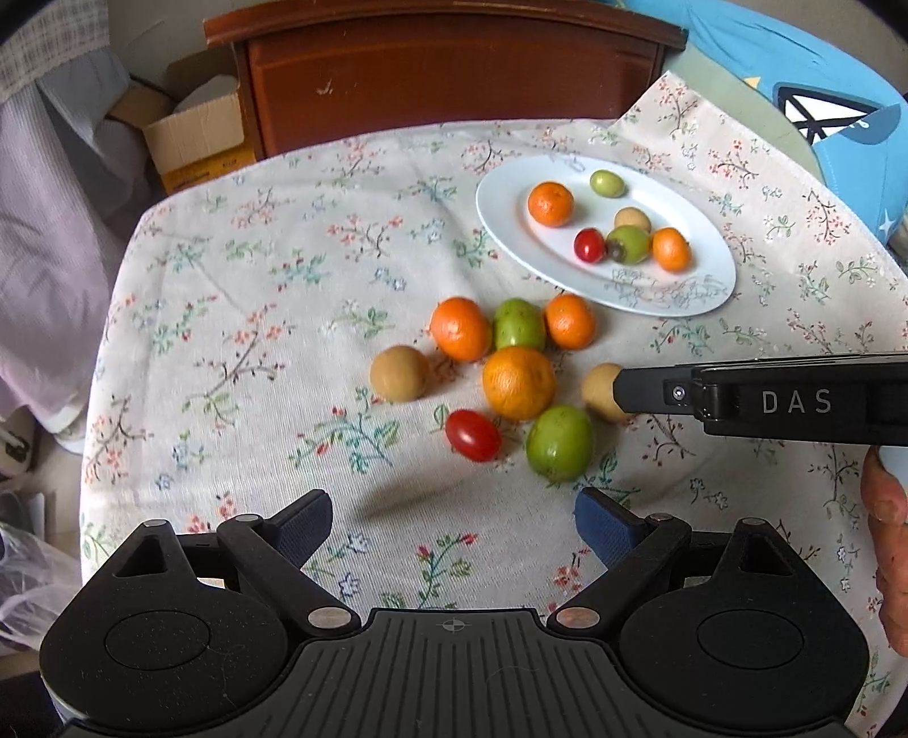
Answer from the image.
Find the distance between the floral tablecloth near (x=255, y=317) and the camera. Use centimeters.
22.8 centimeters.
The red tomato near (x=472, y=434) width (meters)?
0.027 meters.
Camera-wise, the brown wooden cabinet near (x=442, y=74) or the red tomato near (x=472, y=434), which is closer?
The red tomato.
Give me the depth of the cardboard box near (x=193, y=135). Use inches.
13.9 inches.
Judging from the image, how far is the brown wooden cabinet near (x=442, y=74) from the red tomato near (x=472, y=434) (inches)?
13.5 inches.
